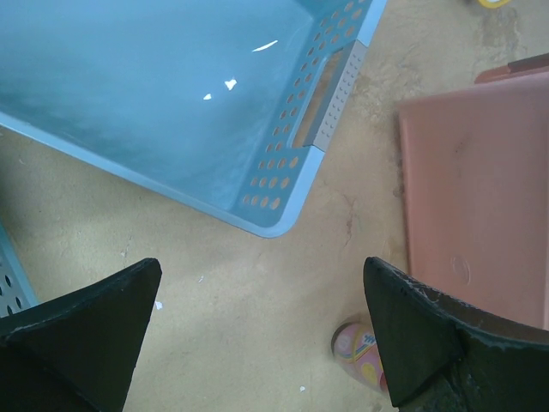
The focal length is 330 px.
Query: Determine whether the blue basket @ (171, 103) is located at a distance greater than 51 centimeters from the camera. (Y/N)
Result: N
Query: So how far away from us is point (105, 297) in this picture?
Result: 10.0 centimeters
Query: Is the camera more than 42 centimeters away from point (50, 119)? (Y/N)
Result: N
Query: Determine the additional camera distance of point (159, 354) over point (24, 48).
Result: 5.0 centimeters
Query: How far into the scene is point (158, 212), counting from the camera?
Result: 25.0 centimeters
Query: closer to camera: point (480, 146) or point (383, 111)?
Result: Point (480, 146)
